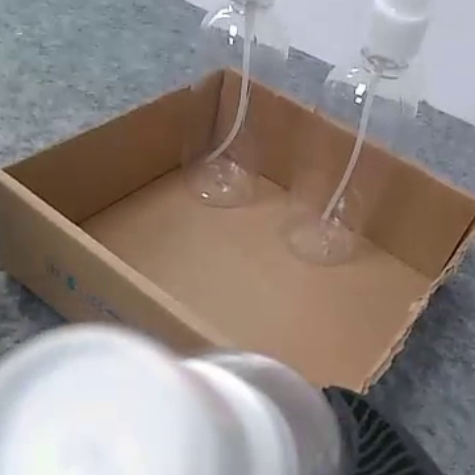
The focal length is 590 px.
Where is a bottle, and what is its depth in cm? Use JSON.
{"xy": [370, 96], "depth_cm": 24.6}
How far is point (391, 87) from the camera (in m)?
0.24
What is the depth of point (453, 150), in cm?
41.1
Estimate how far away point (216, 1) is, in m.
0.48
